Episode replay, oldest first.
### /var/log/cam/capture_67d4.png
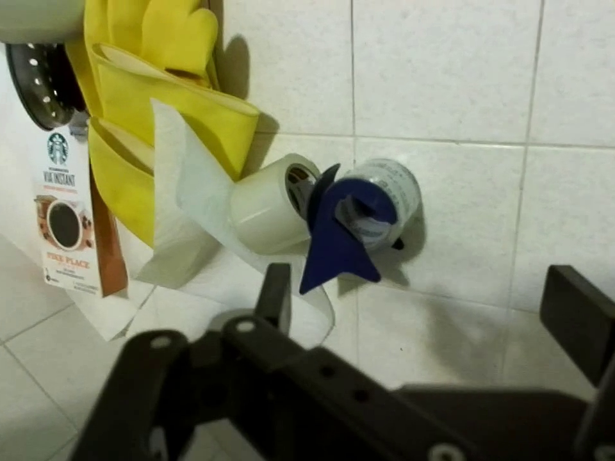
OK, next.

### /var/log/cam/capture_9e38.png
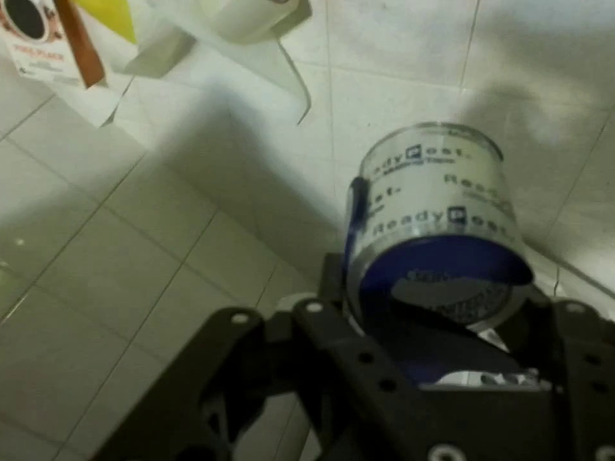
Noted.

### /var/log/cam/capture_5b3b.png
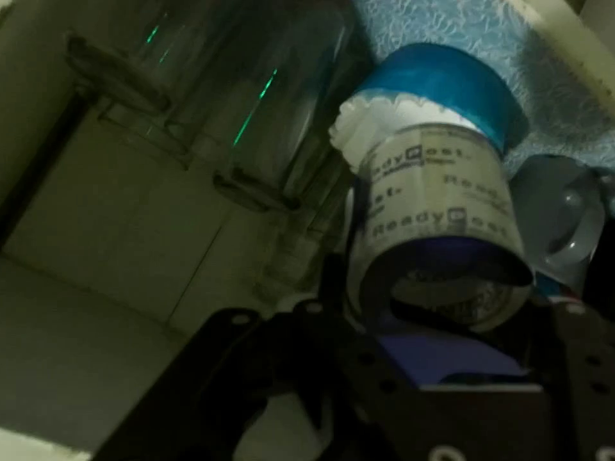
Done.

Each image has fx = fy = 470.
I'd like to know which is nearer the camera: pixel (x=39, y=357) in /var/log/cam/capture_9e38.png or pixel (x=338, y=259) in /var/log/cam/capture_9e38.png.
pixel (x=338, y=259) in /var/log/cam/capture_9e38.png
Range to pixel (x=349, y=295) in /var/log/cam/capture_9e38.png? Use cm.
14.8 centimeters
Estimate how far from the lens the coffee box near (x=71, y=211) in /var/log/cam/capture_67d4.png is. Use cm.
44.9 centimeters
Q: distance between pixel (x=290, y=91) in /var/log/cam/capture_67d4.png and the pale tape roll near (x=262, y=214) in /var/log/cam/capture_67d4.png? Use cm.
9.1 centimeters
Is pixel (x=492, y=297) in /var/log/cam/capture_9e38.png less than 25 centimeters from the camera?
yes
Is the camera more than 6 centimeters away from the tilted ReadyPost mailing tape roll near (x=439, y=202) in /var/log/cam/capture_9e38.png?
yes
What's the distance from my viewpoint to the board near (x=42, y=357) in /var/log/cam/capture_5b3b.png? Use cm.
23.9 centimeters
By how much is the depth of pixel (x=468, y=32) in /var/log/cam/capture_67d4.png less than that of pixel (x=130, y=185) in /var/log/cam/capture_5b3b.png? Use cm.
19.5 centimeters
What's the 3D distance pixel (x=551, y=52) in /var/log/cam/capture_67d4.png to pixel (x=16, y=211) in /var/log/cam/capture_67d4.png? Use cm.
50.0 centimeters
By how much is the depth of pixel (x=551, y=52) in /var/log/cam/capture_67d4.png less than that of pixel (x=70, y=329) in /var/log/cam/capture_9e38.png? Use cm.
21.9 centimeters
